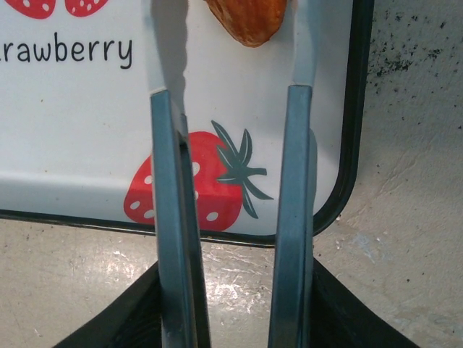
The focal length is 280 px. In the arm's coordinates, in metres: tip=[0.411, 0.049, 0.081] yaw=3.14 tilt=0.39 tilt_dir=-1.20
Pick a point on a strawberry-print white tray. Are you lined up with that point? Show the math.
Strawberry-print white tray: pixel (76, 141)
Where the gripper would land: (253, 218)
Gap right in the image ≈ -0.112 m
Gap up in the image ≈ 0.043 m
Image right, in the arm's axes = (cos(yaw), sin(yaw)) = (cos(3.14), sin(3.14)) = (-1.000, 0.002)
Image up, in the arm's axes = (-sin(yaw), cos(yaw)) = (-0.002, -1.000)
Move = gap right · image right + gap up · image up = -0.112 · (-1.000, 0.002) + 0.043 · (-0.002, -1.000) = (0.112, -0.043) m
Goal = tip + move = (0.411, 0.049) + (0.112, -0.043) = (0.523, 0.006) m
Length of the move = √(0.112² + (-0.043)²) = 0.120 m
Lined up (within 0.02 m)? 0.120 ≥ 0.02, so no
